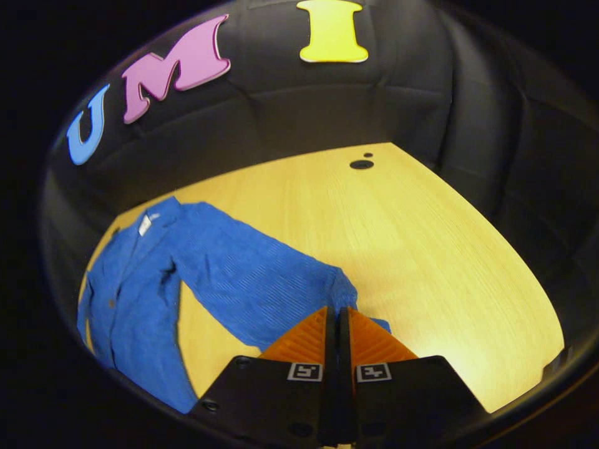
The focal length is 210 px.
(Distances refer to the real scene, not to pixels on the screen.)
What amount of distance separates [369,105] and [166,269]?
22.82 inches

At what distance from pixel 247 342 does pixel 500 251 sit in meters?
0.331

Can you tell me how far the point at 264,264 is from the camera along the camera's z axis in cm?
24.0

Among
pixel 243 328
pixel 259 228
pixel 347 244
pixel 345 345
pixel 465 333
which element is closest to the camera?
pixel 345 345

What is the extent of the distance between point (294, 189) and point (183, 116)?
38.0 centimetres

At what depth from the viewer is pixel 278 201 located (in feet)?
1.181

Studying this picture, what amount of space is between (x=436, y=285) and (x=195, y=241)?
356mm

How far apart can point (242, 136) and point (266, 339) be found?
49.9 cm

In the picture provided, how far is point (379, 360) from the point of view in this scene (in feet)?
0.225

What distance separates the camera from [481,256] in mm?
167

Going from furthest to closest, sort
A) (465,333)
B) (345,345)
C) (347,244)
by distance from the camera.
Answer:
(347,244) → (465,333) → (345,345)

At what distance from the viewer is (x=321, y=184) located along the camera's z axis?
0.376 metres

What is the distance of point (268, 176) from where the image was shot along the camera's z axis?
45.9 centimetres

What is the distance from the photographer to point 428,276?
0.176 m

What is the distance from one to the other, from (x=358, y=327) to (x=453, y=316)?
0.384 feet

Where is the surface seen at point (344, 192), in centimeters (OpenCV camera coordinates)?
(7.7, -6.4, 33.5)

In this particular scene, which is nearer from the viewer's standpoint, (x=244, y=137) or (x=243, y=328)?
(x=243, y=328)

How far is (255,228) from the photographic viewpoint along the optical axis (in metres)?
0.314

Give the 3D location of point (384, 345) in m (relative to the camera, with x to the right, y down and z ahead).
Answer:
(0.042, 0.074, 0.081)

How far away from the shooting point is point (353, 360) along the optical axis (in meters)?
0.073

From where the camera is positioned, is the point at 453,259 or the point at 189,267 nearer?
the point at 453,259

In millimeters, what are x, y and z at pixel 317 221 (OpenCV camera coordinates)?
(26, -6, 292)

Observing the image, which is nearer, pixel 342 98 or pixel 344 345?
pixel 344 345
